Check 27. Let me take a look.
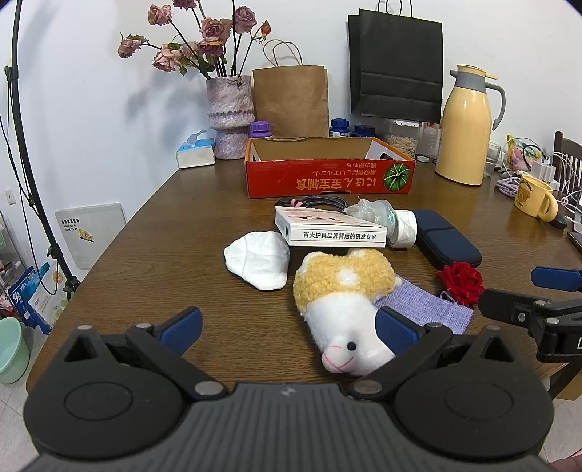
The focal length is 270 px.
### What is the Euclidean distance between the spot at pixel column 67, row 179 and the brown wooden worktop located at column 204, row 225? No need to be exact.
About 943 millimetres.

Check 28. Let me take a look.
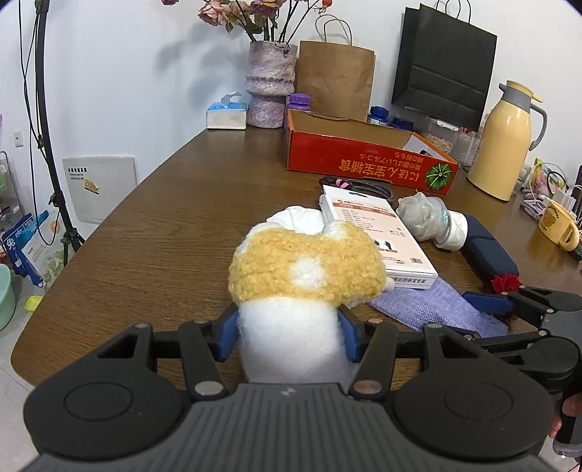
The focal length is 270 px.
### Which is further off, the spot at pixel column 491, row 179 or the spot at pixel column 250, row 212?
The farther one is the spot at pixel column 491, row 179.

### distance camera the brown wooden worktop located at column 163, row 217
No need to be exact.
Around 311 millimetres.

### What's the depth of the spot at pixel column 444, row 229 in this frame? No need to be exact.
About 300 millimetres from the camera.

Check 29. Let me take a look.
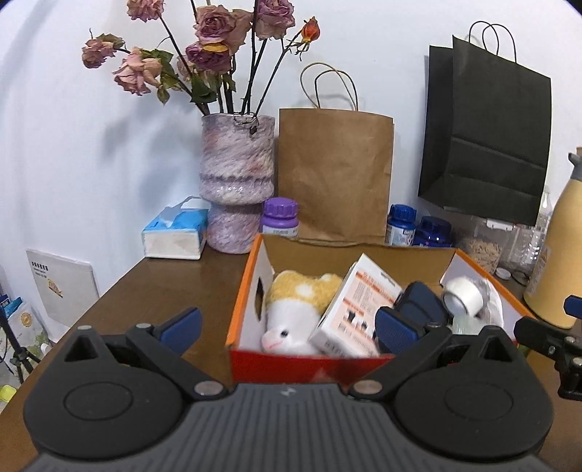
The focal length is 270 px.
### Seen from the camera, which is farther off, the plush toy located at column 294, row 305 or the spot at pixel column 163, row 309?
The spot at pixel column 163, row 309 is farther.

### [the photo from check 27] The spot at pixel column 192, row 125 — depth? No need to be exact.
Depth: 791 millimetres.

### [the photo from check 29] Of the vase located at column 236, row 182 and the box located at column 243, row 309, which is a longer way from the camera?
The vase is the farther one.

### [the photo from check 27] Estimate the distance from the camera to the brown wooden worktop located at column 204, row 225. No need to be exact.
The depth is 421 millimetres.

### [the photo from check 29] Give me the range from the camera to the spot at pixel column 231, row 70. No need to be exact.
Approximately 329 millimetres.

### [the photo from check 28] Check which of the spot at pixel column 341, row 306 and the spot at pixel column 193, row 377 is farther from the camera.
The spot at pixel column 341, row 306 lies farther out.

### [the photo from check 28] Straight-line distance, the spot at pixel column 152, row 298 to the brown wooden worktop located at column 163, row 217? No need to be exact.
I'd say 132 millimetres.

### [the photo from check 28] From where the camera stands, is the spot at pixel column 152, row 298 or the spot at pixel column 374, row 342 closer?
The spot at pixel column 374, row 342, by the look of it.

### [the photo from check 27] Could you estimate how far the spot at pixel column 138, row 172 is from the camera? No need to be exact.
Depth: 865 millimetres.

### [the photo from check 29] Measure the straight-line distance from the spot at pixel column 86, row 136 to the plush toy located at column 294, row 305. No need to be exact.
691 millimetres or so.

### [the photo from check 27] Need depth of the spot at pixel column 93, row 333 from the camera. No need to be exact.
The spot at pixel column 93, row 333 sits about 72 millimetres away.

